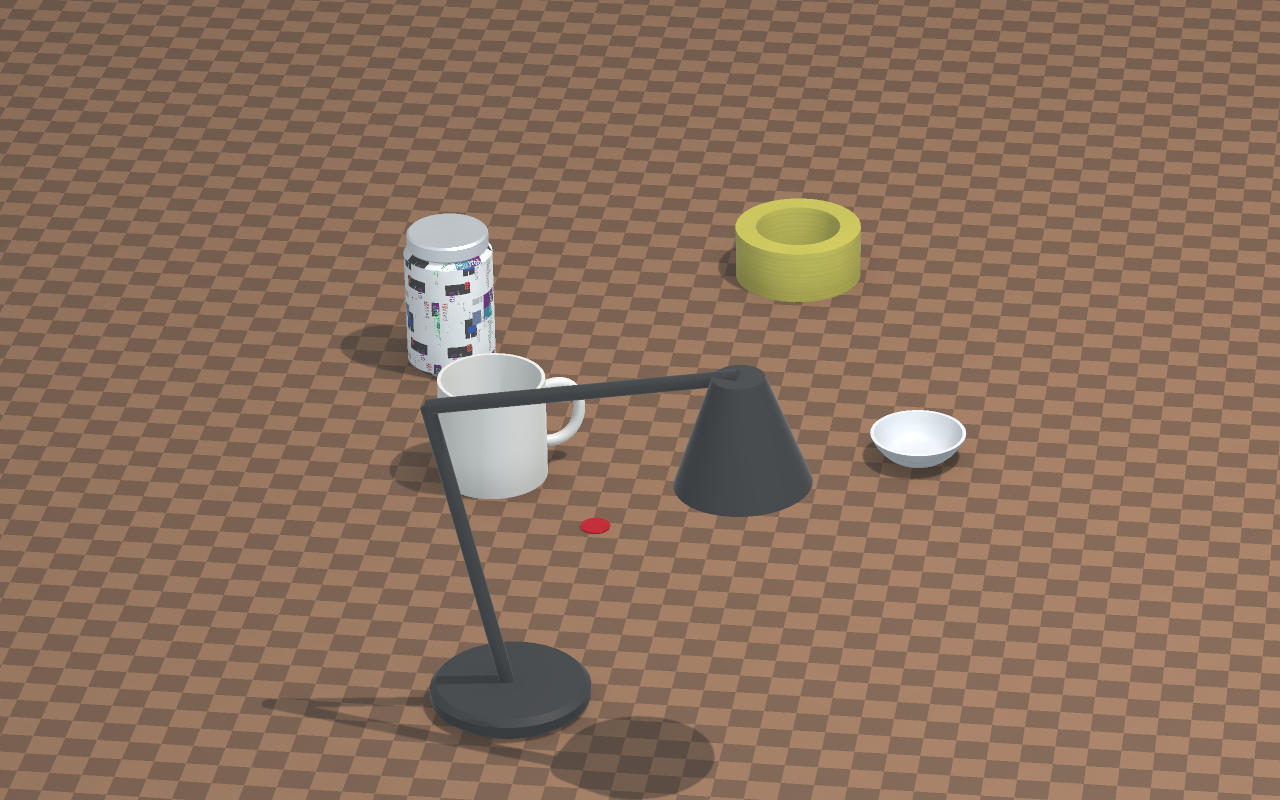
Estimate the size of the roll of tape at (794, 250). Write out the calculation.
Real size ≈ 11.1 cm
Edge pixels: (736, 250), (860, 250)
Apparent size = 860 - 736 = 124 px
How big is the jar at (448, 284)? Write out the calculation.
Real size ≈ 12.8 cm
Edge pixels: (446, 214), (451, 361)
Apparent size = √((451 - 446)² + (361 - 214)²) = 147 px
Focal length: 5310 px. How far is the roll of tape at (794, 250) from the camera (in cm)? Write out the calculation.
Distance = focal length × real size / apparent size = 5310 × 11.1 / 124 = 475.3 cm
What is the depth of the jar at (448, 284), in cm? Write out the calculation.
Distance = focal length × real size / apparent size = 5310 × 12.8 / 147 = 462.4 cm
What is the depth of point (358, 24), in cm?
529.8
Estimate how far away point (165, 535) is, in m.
4.40
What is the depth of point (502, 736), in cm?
410.4
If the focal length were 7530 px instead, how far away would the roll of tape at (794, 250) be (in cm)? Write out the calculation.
Distance = focal length × real size / apparent size = 7530 × 11.1 / 124 = 674.1 cm
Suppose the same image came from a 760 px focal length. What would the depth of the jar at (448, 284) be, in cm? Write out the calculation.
Distance = focal length × real size / apparent size = 760 × 12.8 / 147 = 66.2 cm
